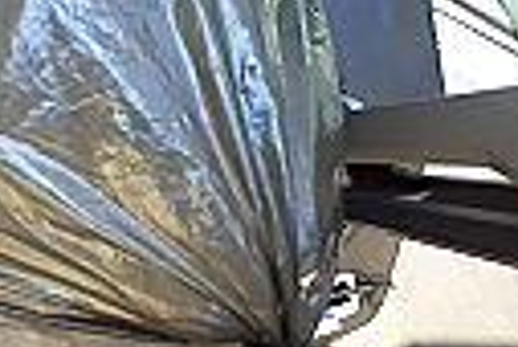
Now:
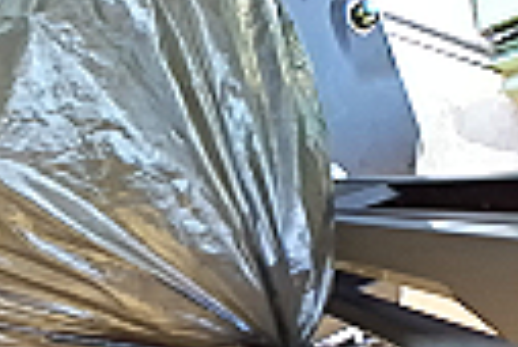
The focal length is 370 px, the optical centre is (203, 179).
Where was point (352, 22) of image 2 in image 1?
out of view
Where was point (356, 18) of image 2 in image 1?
out of view
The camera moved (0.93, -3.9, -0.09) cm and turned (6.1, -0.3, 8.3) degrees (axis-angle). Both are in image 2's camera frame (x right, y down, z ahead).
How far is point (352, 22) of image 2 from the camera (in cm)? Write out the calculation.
Match in image 1: out of view, so can't triangulate
Estimated depth ≈ 55.4 cm
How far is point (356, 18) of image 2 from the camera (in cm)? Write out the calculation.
Match in image 1: out of view, so can't triangulate
Estimated depth ≈ 55.5 cm
